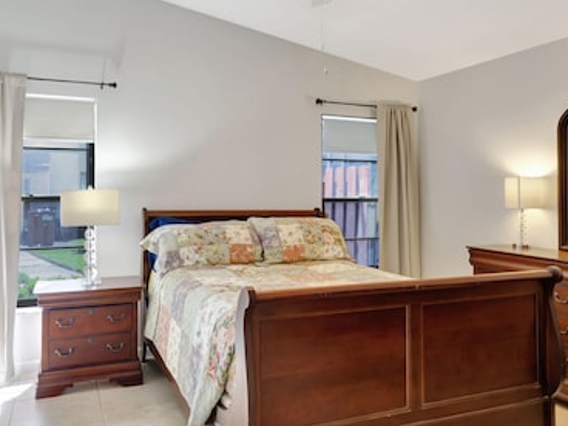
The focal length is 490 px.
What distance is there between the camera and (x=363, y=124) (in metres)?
4.79

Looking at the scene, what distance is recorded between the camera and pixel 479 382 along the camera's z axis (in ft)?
7.67

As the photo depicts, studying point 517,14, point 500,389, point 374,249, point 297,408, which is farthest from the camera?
point 374,249

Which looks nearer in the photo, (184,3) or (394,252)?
(184,3)

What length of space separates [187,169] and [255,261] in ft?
3.16

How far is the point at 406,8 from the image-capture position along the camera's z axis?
341cm

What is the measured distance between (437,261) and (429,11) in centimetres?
234

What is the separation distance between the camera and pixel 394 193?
15.4 feet

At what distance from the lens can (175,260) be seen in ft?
11.0

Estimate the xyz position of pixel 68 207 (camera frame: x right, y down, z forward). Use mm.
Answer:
(-1435, -37, 3133)

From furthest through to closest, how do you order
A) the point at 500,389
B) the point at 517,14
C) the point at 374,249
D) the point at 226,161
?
1. the point at 374,249
2. the point at 226,161
3. the point at 517,14
4. the point at 500,389

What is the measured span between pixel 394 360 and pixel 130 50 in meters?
2.97

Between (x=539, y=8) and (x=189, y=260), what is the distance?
281 cm

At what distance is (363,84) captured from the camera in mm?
4673

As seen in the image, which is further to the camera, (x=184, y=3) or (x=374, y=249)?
(x=374, y=249)

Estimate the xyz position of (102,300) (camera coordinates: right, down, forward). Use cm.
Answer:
(-122, 58, 322)

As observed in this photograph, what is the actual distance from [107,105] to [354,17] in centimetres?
200

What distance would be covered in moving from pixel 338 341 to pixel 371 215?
115 inches

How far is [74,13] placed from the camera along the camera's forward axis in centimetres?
352

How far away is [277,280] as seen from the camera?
10.2 ft

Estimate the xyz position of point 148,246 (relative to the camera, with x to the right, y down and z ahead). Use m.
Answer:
(-1.00, 0.24, 3.55)

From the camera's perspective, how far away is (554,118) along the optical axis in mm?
3692

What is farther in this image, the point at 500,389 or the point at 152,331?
the point at 152,331
